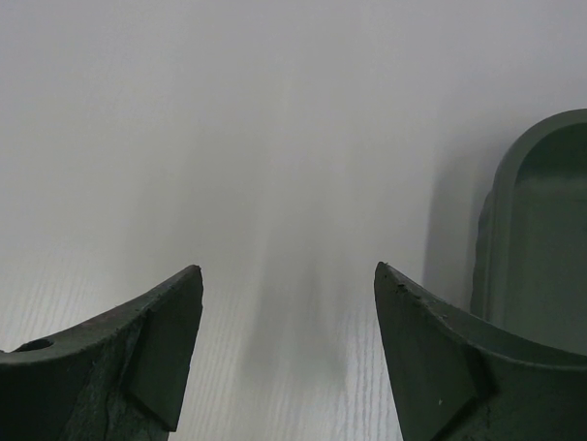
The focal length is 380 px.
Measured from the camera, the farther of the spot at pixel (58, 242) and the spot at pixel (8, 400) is the spot at pixel (58, 242).
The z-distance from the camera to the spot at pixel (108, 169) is 258 mm.
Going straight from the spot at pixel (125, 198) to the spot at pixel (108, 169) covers 25 mm.
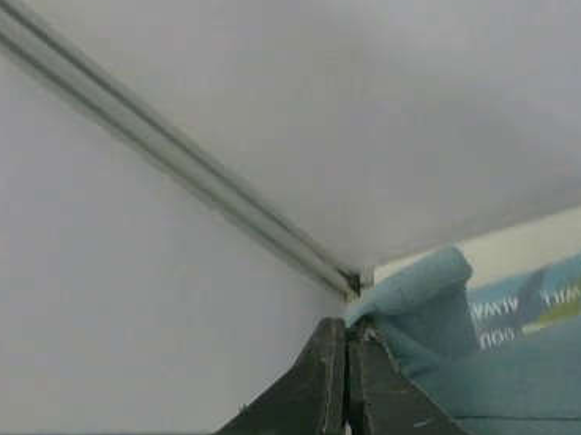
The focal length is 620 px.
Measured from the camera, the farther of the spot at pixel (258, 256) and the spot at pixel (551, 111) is the spot at pixel (258, 256).
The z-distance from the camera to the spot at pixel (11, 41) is 488 mm.
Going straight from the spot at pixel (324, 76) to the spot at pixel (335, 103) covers 32 mm.
